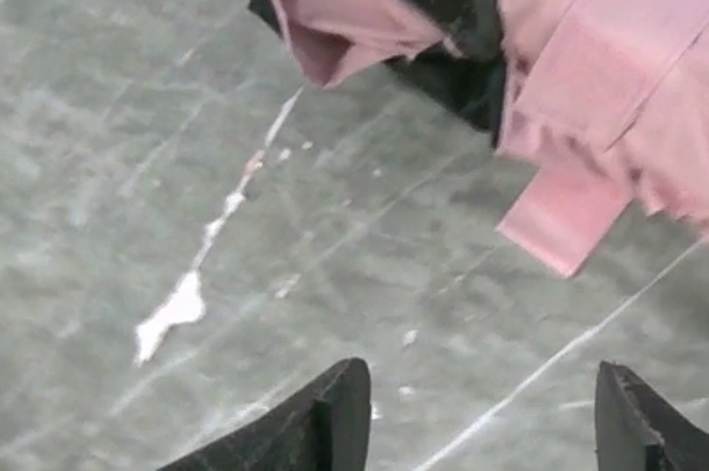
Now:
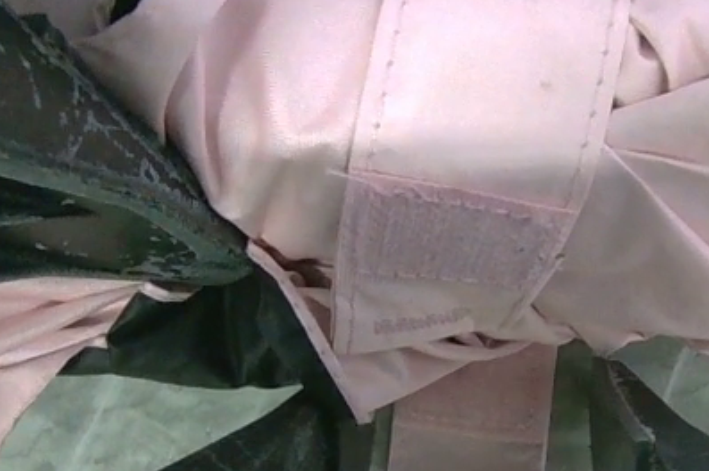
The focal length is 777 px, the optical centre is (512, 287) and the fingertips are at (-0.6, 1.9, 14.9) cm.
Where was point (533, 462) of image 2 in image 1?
[579, 255]
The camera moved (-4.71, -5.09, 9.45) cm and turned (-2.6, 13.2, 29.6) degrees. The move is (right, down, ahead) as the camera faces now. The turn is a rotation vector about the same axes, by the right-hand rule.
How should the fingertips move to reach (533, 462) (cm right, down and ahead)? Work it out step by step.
Match in image 1: (579, 255)
Lens distortion: small
Corrected for the turn = (579, 255) rotated by (2.6, -13.2, -29.6) degrees = (373, 237)
Shift in y = 237 - 462 = -225 px
Pixels from centre = 237 - 287 = -50 px
Depth = (focal length · move down - pixels from centre · move ahead) / shift = (777 · (-5.09) - (-50) · 9.45) / (-225) = (-3954.93 - (-472.5)) / (-225) = -3482.43 / (-225) = 15.5 cm
Right of the camera = (x - centre x) · depth / focal length = (533 - 512) · 15.5 / 777 = 0.4 cm
Down from the camera = (y - centre y) · depth / focal length = (462 - 287) · 15.5 / 777 = 3.5 cm
Offset = (right, down, depth) - fingertips = (0.4, 3.5, 15.5) - (-0.6, 1.9, 14.9) = (1.0, 1.6, 0.6) cm
Would closing now pinch that exact spot? maybe
